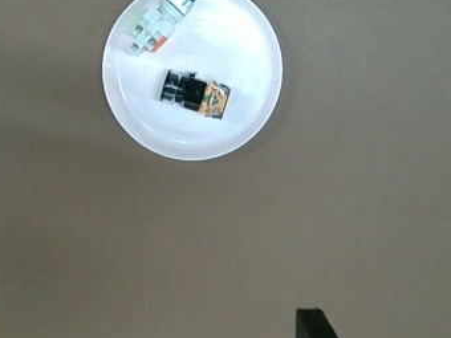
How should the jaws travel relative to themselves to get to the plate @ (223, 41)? Shift 61mm to the right, 111mm up and 378mm forward.
